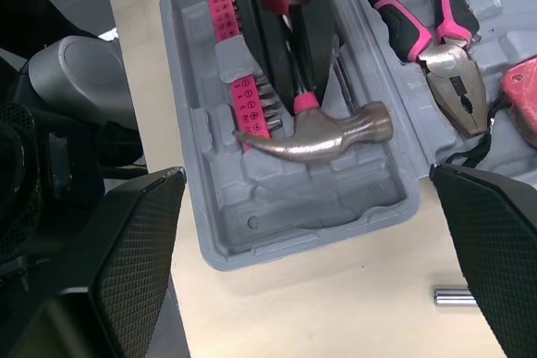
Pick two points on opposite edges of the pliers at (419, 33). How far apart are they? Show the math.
True size ≈ 5.0 cm
Edge pixels: (390, 45), (472, 13)
Size in pixels = √((472 - 390)² + (45 - 13)²) = 88 px
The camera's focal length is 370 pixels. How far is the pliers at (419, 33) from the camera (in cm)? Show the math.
Depth = focal length × true size / size in pixels = 370 × 5.0 / 88 = 21.0 cm
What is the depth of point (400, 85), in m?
0.206
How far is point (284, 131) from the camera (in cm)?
21.4
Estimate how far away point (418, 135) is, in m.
0.195
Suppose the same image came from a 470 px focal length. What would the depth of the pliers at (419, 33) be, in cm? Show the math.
Depth = focal length × true size / size in pixels = 470 × 5.0 / 88 = 26.7 cm
